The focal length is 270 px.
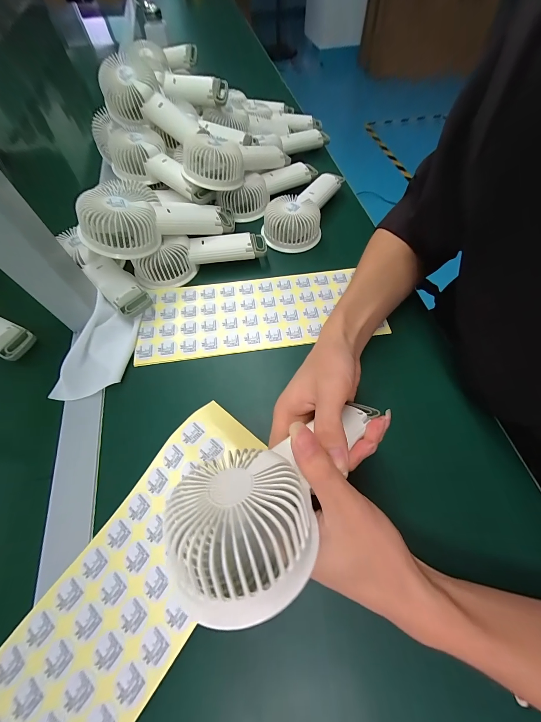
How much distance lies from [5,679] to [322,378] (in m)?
0.313

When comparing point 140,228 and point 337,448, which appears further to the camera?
point 140,228

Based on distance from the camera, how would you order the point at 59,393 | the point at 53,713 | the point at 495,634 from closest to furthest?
the point at 495,634 < the point at 53,713 < the point at 59,393

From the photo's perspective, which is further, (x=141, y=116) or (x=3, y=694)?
(x=141, y=116)

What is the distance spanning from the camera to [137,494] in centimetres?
24.1

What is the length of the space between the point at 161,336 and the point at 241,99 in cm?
56.8

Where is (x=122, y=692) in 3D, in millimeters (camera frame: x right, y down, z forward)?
(-102, 229, 186)

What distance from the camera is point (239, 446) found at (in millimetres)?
241

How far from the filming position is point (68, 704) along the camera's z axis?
184 millimetres

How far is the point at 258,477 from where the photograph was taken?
0.160m

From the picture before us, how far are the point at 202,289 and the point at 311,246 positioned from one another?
17.4 cm

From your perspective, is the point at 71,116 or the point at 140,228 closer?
the point at 140,228

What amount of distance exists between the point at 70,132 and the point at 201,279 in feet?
5.303

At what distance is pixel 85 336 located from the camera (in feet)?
1.038

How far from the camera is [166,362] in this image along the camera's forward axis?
0.313 m

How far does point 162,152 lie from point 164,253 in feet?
0.592

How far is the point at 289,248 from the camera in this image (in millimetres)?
394

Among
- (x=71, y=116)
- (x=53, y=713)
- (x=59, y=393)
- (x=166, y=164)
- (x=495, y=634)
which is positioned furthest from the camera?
(x=71, y=116)

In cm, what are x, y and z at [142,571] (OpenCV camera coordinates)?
(-10.3, 16.8, 21.5)

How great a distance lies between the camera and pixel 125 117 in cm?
41.1

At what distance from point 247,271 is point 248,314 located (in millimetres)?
91

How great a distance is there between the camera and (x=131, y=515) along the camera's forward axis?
0.235 m

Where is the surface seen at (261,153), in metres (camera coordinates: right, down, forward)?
(-0.014, -0.323, 0.419)
